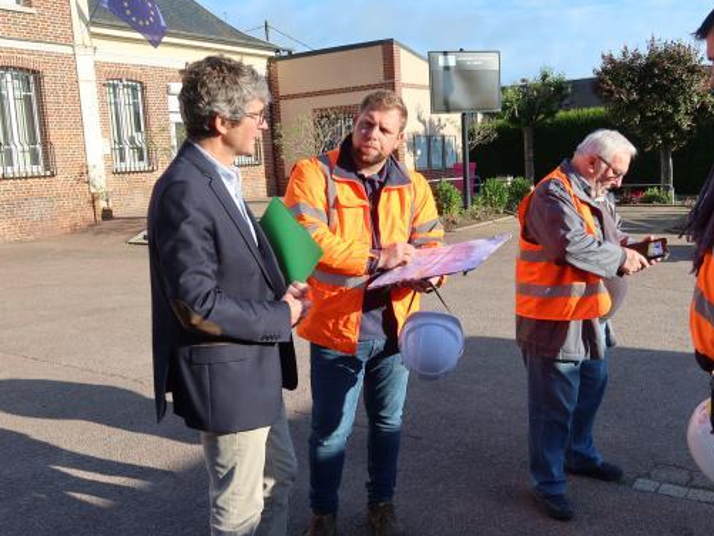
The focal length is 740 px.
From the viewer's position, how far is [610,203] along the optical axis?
377cm

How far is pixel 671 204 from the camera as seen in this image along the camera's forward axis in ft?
68.8

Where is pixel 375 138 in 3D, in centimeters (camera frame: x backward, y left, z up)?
(-312, -8, 55)

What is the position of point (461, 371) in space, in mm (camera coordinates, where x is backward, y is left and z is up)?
(-5881, -837, -831)

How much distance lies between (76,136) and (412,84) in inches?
437

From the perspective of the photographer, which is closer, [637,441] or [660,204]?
[637,441]

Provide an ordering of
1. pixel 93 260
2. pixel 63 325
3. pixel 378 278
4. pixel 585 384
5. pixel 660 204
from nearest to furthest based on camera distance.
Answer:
pixel 378 278 < pixel 585 384 < pixel 63 325 < pixel 93 260 < pixel 660 204

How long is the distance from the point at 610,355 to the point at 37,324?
607 centimetres

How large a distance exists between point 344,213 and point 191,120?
94cm

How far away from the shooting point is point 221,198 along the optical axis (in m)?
2.33

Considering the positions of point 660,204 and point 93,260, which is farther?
point 660,204

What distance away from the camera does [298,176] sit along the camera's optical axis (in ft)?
10.5

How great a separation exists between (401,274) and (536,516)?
4.91 ft

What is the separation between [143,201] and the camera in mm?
19631

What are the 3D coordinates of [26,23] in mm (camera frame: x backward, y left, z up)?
(-16235, 7183, 5312)

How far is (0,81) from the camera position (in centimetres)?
1605

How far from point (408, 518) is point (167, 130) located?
60.1 feet

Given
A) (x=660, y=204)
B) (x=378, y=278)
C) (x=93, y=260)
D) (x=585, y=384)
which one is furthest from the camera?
(x=660, y=204)

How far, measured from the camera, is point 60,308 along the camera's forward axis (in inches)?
359

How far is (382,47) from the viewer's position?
22658 mm

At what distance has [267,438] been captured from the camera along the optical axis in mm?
2674

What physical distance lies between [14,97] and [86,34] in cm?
240

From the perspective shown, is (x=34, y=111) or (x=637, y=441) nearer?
(x=637, y=441)
